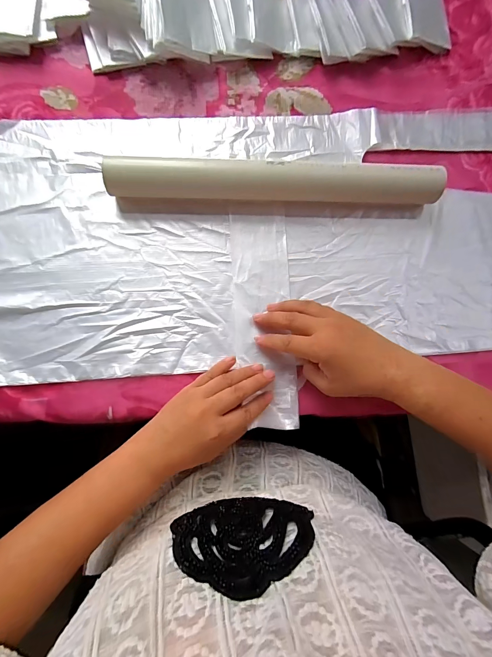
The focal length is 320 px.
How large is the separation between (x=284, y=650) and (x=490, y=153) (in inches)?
19.98

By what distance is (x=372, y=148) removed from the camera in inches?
14.58

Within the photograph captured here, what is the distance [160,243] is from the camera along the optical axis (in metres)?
0.35

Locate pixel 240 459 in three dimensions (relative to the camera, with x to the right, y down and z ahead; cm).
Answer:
(-0.6, 14.3, 34.5)

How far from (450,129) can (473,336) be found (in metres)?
0.25

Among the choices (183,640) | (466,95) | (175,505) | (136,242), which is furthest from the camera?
(466,95)

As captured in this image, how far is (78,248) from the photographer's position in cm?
34.5

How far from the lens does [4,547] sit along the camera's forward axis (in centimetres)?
23.9

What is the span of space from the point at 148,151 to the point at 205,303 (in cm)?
18.7

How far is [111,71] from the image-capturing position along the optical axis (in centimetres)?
36.4

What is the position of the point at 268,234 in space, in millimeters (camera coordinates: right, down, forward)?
(25, -104, 352)

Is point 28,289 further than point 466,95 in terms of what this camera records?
No

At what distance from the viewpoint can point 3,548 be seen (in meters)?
0.24

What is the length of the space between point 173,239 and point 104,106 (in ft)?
0.57

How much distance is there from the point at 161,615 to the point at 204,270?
282mm

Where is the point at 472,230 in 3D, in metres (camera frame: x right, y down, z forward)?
(0.264, -0.114, 0.369)

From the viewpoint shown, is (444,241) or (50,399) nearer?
(50,399)

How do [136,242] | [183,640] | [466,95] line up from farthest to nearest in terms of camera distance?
[466,95] → [136,242] → [183,640]

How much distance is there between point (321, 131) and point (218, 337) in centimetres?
27.1

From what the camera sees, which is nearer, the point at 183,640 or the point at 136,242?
the point at 183,640

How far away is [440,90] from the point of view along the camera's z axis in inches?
15.19

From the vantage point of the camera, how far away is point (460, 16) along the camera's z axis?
39.7 cm

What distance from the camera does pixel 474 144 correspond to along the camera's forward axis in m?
0.38
